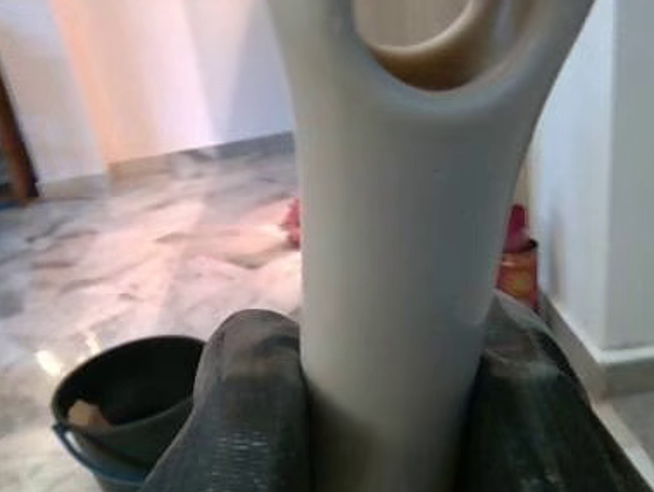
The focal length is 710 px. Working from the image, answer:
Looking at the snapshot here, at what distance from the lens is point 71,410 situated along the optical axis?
114.9 cm

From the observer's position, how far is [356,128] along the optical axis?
62mm

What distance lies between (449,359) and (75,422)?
1161 mm

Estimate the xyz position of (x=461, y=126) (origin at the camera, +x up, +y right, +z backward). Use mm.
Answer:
(10, 12, -61)

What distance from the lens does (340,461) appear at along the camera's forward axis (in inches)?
3.11

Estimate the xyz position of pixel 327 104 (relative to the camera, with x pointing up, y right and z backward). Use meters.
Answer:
(0.012, 0.000, -0.062)

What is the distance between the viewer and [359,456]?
0.08 meters

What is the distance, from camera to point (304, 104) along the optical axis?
64mm

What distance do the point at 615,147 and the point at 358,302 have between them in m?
1.16

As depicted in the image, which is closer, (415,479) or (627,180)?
(415,479)

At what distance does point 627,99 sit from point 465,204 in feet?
3.71

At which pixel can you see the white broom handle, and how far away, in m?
(401, 237), 0.065 m

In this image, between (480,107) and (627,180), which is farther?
(627,180)

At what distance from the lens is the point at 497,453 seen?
69mm

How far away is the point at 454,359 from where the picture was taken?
2.85 inches

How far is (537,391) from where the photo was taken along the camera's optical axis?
0.238 feet
